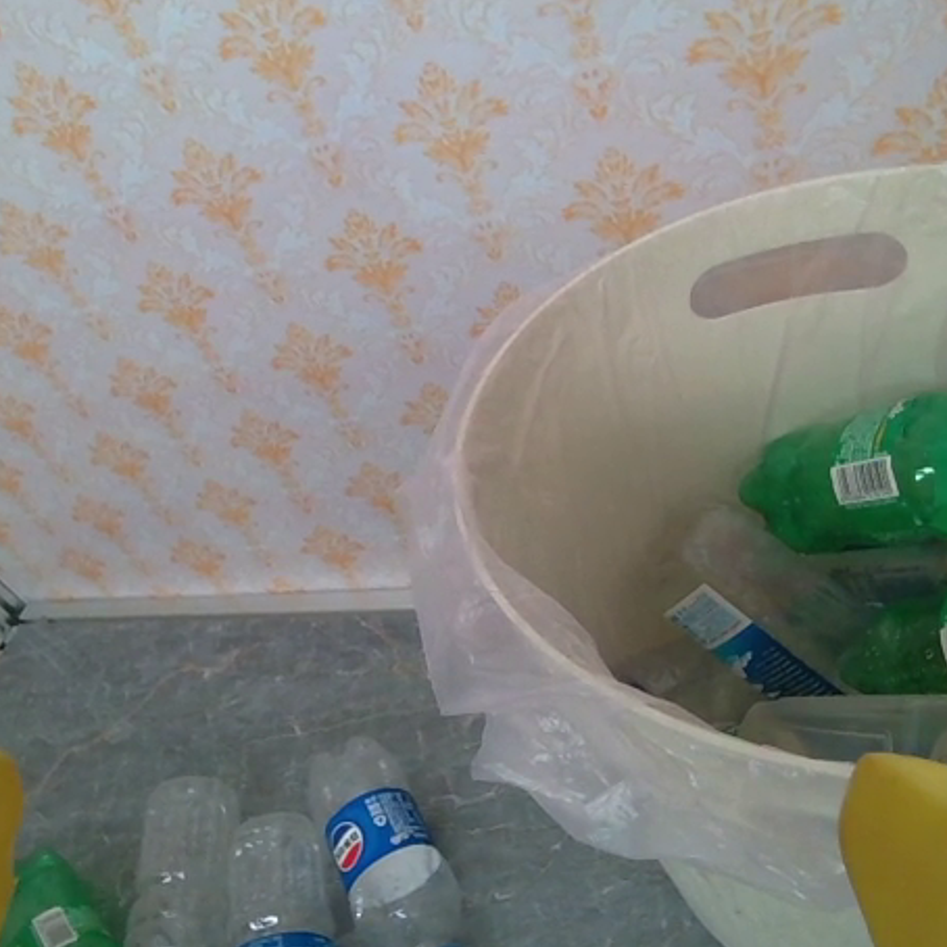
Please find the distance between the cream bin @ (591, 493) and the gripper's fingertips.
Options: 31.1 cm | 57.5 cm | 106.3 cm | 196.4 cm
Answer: 31.1 cm
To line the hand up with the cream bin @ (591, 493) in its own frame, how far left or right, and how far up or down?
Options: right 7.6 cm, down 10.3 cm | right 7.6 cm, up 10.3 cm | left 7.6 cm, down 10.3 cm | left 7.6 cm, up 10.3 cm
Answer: right 7.6 cm, down 10.3 cm
